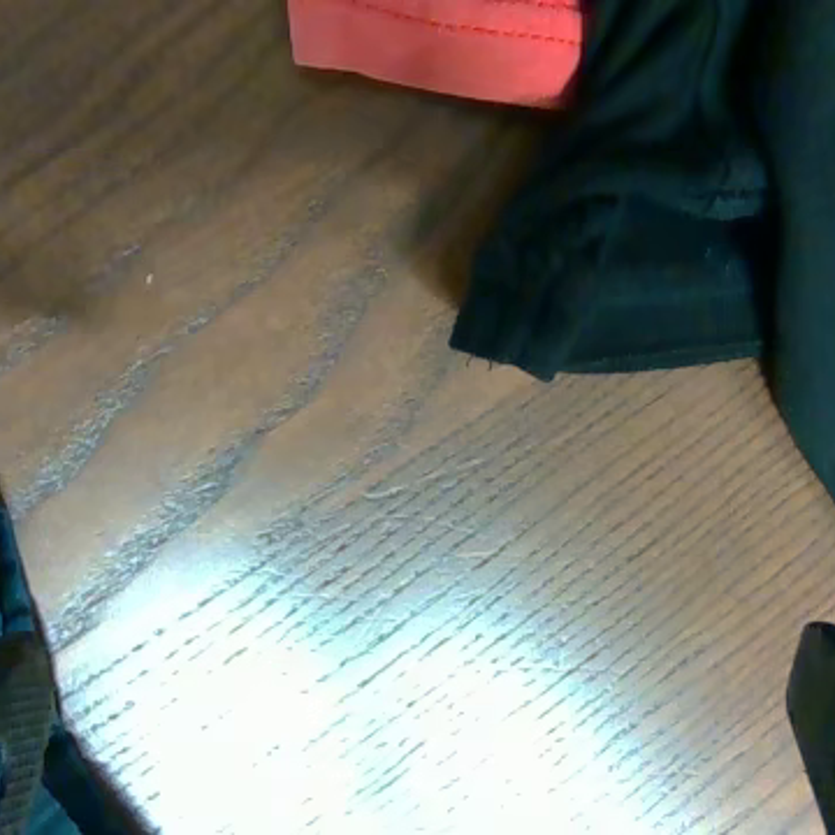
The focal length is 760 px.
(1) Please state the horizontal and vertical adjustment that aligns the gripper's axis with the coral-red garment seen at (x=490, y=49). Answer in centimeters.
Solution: right: 1.4 centimetres; up: 7.5 centimetres
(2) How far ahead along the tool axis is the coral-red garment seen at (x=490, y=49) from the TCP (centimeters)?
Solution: about 8.6 centimetres
